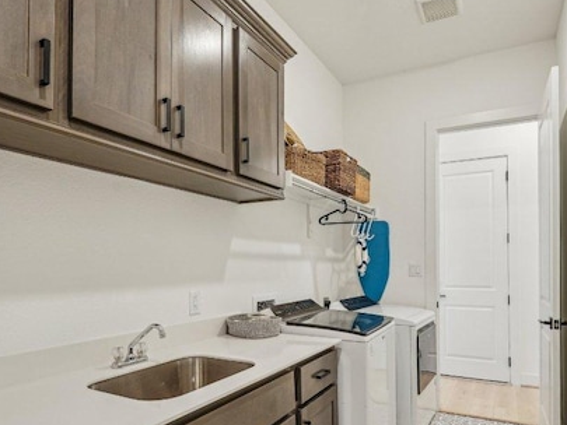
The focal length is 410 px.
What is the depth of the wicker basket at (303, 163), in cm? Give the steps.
Endpoints: (285, 158), (325, 170)
True span ≈ 25.3 cm
Apparent span = √((325 − 285)² + (170 − 158)²) = 42 px
Distance = focal length × true span ÷ apparent span = 410 × 25.3 ÷ 42 = 247.0 cm
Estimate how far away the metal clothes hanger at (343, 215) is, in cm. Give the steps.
Endpoints: (318, 218), (370, 217)
True span ≈ 41.2 cm
Apparent span = √((370 − 318)² + (218 − 217)²) = 52 px
Distance = focal length × true span ÷ apparent span = 410 × 41.2 ÷ 52 = 324.8 cm
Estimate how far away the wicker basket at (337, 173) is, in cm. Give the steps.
Endpoints: (339, 149), (339, 193)
True span ≈ 29.1 cm
Apparent span = 193 − 149 = 44 px
Distance = focal length × true span ÷ apparent span = 410 × 29.1 ÷ 44 = 271.2 cm
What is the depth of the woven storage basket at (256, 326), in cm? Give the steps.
Endpoints: (225, 326), (281, 326)
True span ≈ 28.4 cm
Apparent span = 281 − 225 = 56 px
Distance = focal length × true span ÷ apparent span = 410 × 28.4 ÷ 56 = 207.9 cm
